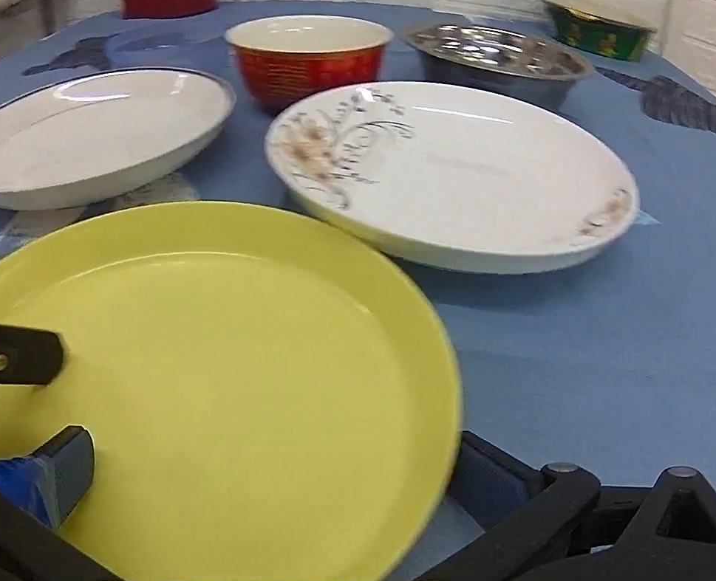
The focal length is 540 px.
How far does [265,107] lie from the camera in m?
0.363

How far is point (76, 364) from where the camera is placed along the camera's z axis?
173 millimetres

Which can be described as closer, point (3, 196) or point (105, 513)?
point (105, 513)

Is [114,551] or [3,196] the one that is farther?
[3,196]

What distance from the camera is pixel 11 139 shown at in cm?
29.6

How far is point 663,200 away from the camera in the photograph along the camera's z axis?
11.91 inches

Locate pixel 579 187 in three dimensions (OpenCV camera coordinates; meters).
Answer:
(0.116, -0.053, 0.266)

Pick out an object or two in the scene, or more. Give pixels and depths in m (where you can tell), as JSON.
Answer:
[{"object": "floral white plate", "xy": [451, 175], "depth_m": 0.288}, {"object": "green bowl", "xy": [599, 27], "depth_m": 0.567}, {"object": "steel bowl", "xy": [496, 57]}, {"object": "red bowl", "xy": [311, 57], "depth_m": 0.292}, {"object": "yellow plate", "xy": [222, 389], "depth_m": 0.171}, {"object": "blue-rimmed white plate", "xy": [89, 145], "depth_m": 0.295}]

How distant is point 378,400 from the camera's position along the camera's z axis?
0.168m

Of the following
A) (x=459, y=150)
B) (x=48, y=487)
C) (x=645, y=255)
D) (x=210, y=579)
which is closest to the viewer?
(x=48, y=487)

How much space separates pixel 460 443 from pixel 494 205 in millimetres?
167

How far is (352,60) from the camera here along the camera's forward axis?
0.303 meters

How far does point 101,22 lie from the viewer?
2.095 feet

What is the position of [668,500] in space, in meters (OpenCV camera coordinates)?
(0.054, 0.034, 0.078)

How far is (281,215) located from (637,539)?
175 millimetres

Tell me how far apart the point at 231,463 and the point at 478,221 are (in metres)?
0.162

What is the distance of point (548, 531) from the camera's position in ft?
0.239

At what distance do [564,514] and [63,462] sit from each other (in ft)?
0.343
